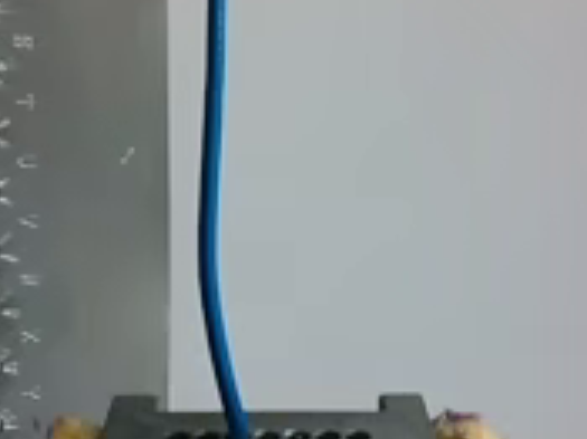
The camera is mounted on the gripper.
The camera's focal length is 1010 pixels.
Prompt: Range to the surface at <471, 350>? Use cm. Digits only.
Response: 119.4

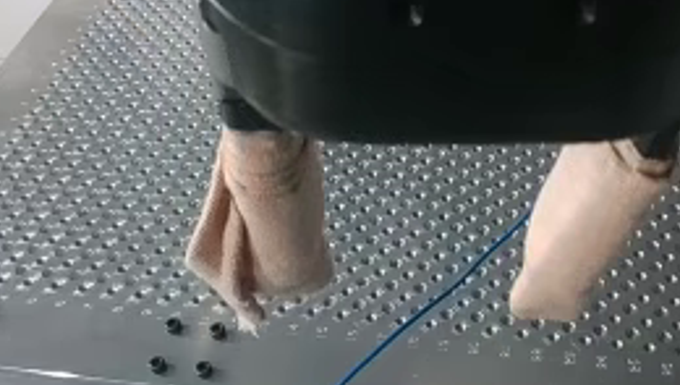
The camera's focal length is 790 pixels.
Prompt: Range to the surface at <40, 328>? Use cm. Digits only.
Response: 53.4

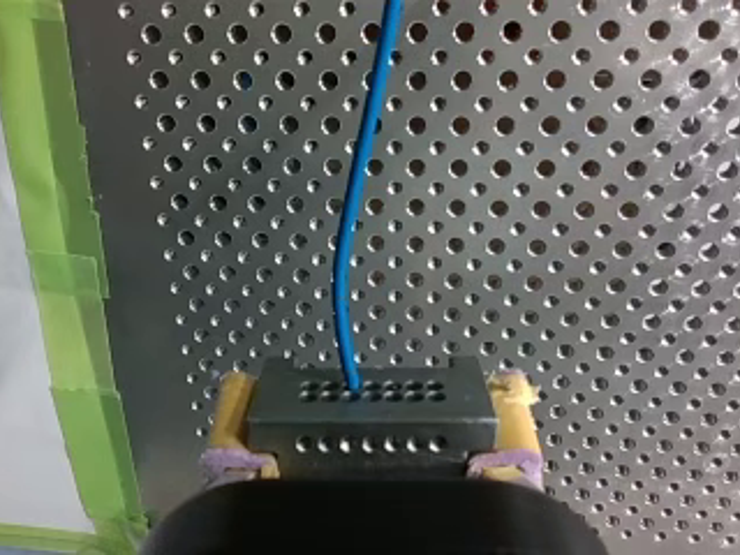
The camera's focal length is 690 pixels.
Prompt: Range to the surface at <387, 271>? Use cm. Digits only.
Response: 35.8

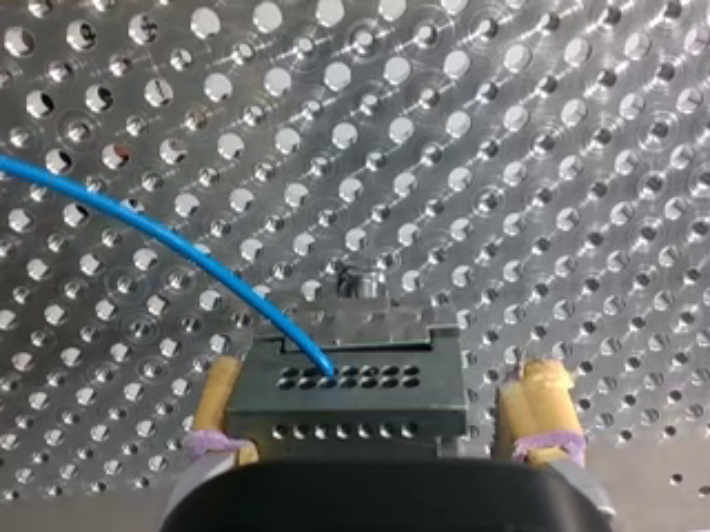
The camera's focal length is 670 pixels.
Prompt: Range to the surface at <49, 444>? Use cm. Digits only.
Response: 29.5

